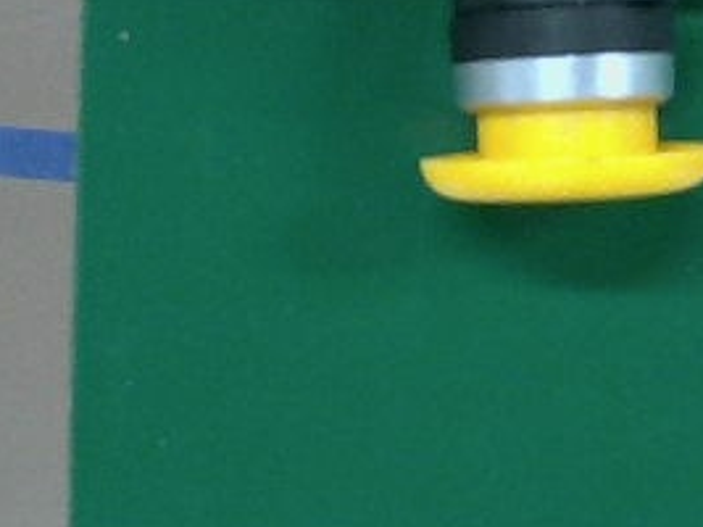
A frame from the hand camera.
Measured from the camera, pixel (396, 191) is 17.6 centimetres away.
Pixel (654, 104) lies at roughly 15.4 centimetres from the camera.
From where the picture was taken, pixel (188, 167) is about 17.7 centimetres away.
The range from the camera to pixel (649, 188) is 15.4 centimetres.
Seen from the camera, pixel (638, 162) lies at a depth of 15.2 centimetres.
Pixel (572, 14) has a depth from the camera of 14.7 centimetres.
